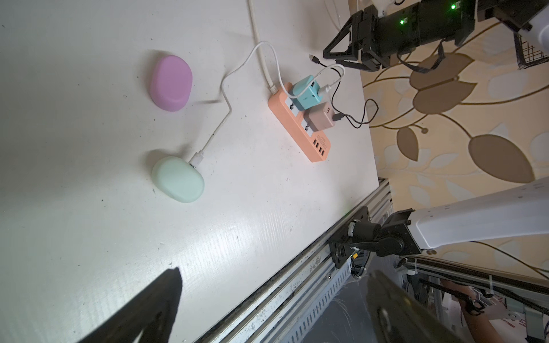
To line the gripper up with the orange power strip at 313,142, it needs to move 8cm right.
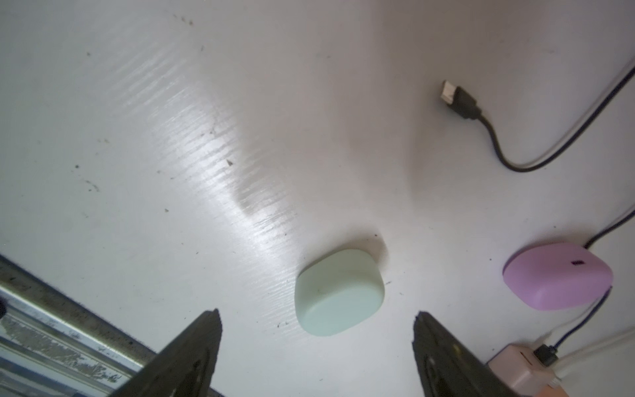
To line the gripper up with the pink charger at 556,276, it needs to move 16cm right.
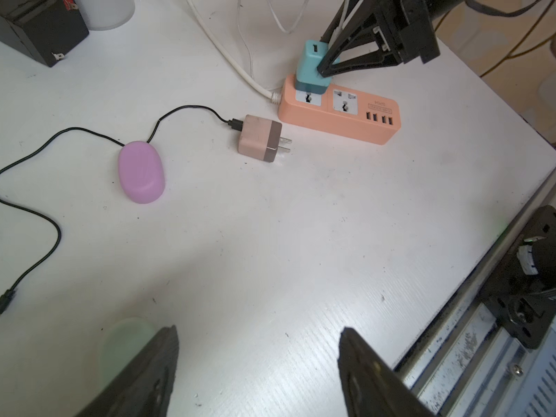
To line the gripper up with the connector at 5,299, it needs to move 21cm left.
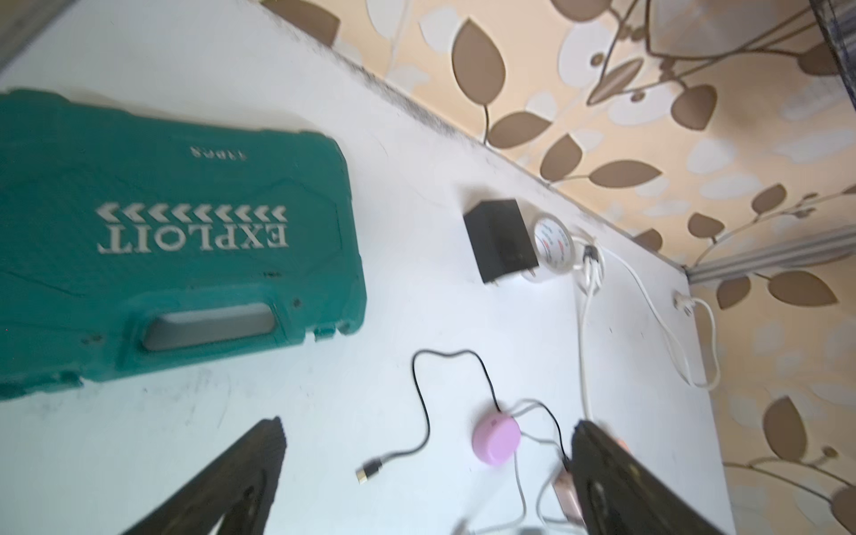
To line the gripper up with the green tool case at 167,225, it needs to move 20cm left.
